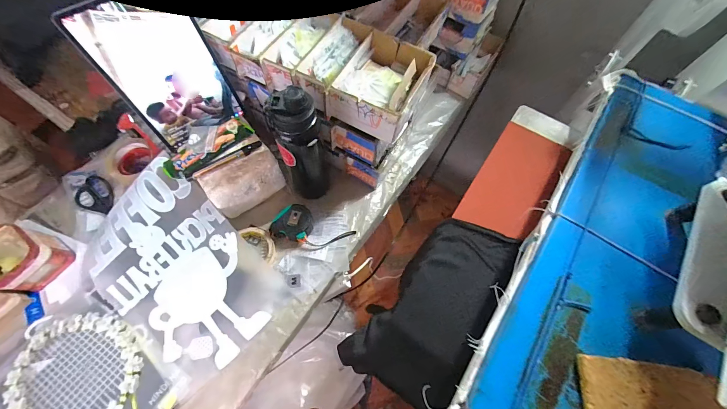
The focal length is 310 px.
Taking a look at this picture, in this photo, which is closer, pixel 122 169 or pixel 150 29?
pixel 150 29

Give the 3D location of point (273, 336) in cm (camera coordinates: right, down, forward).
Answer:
(-16.2, 23.7, 55.3)

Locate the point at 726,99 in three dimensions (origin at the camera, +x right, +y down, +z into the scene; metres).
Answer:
(0.572, -0.166, 0.485)

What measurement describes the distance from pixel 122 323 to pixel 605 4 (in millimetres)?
1112

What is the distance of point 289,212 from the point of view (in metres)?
0.61

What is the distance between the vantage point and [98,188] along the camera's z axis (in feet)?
2.16

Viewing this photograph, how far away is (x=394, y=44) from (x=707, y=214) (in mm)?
492

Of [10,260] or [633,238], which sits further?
[10,260]

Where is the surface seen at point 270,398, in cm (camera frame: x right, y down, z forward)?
(-26.4, 55.3, 87.7)

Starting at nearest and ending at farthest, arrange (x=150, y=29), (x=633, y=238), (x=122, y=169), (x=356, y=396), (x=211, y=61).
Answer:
(x=633, y=238)
(x=150, y=29)
(x=211, y=61)
(x=122, y=169)
(x=356, y=396)

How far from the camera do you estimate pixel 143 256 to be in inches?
22.15

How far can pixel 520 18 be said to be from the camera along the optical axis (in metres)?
0.77

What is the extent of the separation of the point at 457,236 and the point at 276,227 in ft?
1.11

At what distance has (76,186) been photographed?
25.68 inches

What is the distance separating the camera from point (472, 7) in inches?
25.06

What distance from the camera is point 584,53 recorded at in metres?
0.70

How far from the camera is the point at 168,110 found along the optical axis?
547 mm

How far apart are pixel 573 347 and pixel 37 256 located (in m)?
0.81

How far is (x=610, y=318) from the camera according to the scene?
0.35m

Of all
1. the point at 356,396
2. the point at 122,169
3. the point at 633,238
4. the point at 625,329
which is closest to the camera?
the point at 625,329

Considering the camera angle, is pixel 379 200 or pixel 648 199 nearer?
pixel 648 199

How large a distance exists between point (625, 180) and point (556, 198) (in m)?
0.10

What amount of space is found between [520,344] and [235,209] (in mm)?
534
